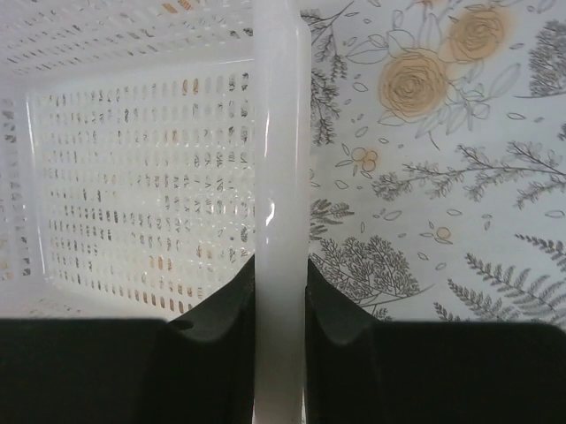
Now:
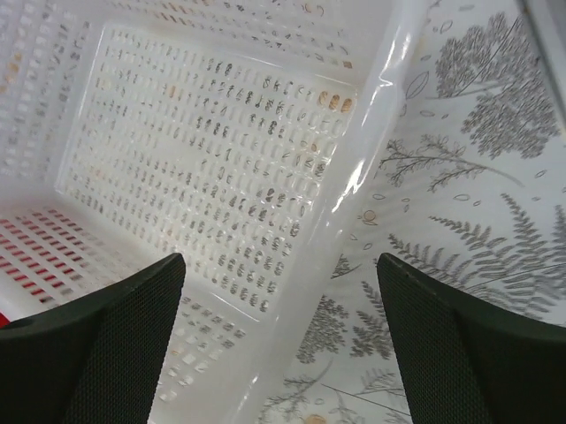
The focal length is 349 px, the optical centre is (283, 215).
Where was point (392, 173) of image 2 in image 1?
[470, 186]
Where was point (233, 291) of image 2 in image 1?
hidden
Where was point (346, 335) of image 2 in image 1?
hidden
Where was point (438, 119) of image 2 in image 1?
[529, 123]
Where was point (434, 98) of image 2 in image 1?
[525, 97]
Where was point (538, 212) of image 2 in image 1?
out of view
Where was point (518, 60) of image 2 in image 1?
out of view
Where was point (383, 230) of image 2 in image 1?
[459, 249]
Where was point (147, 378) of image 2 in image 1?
on the gripper
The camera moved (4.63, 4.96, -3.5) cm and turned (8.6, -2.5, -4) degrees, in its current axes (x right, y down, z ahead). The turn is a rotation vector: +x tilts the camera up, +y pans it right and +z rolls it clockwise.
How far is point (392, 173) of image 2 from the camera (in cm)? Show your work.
Match in image 1: (470, 186)
Lens distortion: small
With the camera's turn undone = (470, 186) rotated by (-8.6, 2.5, 4) degrees = (490, 252)
Parallax in x = 490 - 392 = 98 px
Pixels from centre = 490 - 283 = 207 px
Depth = (focal length * move right - pixels from centre * move ahead) / parallax = (349 * 4.63 - 207 * (-3.5)) / 98 = (1615.87 - (-724.5)) / 98 = 2340.37 / 98 = 23.9 cm
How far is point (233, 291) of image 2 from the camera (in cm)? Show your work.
Match in image 1: hidden, so can't triangulate
Depth ≈ 28.3 cm
